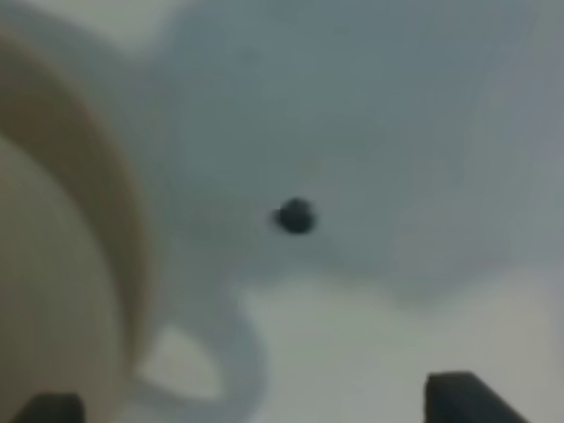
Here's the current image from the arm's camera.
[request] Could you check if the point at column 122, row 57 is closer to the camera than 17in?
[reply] yes
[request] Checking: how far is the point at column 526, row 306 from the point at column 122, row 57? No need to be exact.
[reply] 4in
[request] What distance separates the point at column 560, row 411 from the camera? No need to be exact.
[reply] 8in
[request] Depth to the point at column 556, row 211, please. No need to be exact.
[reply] 8in
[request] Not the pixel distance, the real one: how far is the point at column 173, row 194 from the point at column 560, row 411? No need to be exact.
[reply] 4in
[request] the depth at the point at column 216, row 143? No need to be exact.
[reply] 8in
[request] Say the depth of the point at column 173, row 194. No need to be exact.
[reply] 8in
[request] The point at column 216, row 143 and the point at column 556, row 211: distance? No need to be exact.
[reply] 3in
